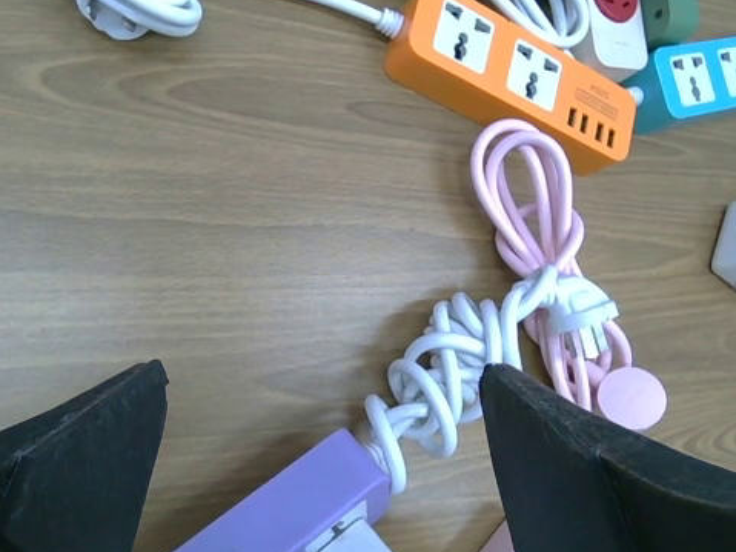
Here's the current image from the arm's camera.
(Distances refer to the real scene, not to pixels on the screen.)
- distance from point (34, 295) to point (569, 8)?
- 13.6 inches
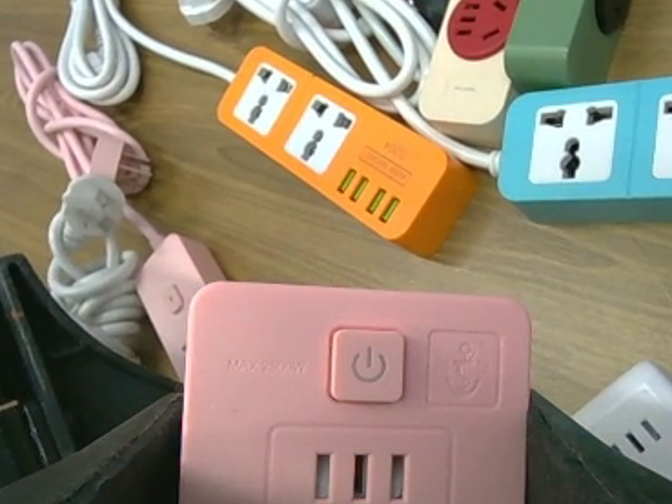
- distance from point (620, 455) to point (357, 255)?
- 11.1 inches
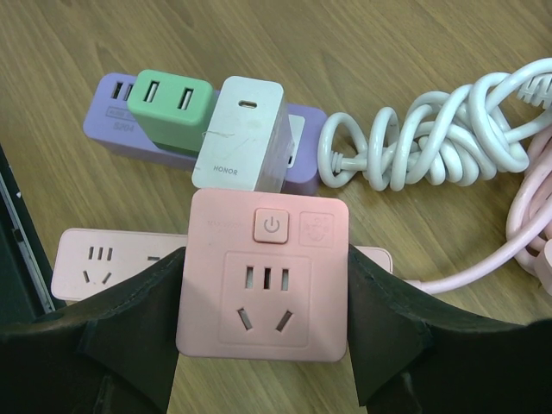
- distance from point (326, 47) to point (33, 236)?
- 10.0 inches
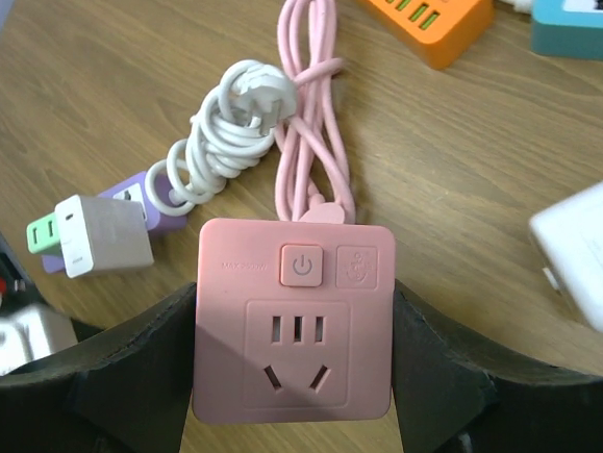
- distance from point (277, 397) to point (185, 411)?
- 1.1 inches
